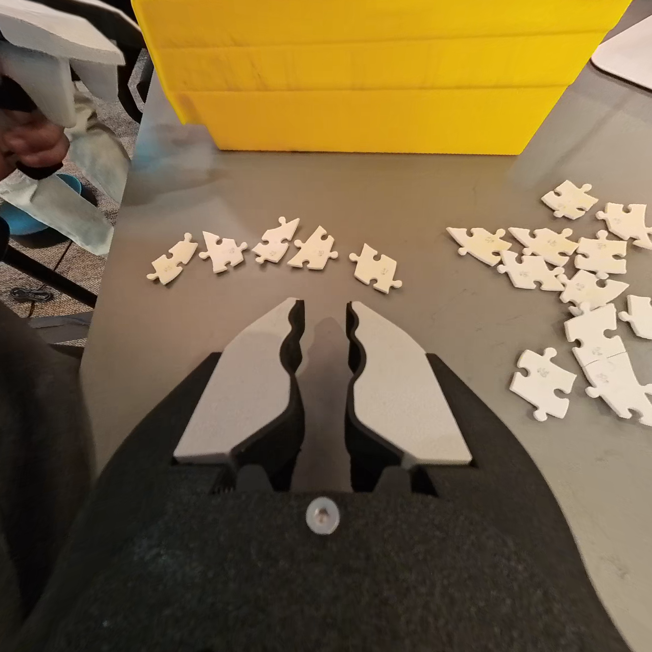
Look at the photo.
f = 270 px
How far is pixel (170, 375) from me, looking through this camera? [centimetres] 17.3
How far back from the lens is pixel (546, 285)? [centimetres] 17.2
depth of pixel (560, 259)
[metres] 0.178
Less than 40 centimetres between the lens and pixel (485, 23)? yep
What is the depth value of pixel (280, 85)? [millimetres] 198
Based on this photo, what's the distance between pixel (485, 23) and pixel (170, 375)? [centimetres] 27.4
